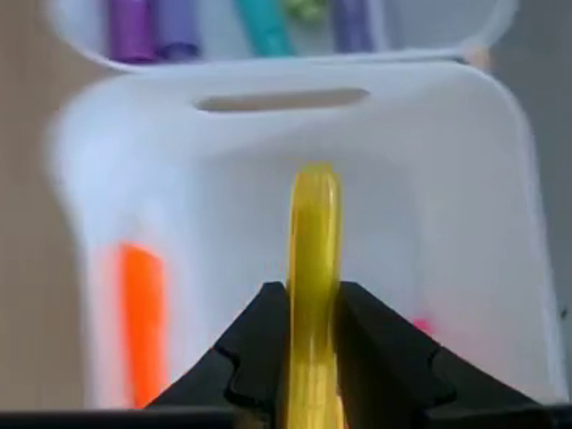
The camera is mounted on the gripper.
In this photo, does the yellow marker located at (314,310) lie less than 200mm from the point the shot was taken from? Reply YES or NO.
YES
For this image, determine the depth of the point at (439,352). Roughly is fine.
74mm
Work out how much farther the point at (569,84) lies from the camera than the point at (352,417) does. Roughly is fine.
1040mm
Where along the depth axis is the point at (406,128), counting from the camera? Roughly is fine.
187mm
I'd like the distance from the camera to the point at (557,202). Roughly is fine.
1084mm
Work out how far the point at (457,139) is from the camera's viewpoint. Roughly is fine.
173mm
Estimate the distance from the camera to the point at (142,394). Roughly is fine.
189mm
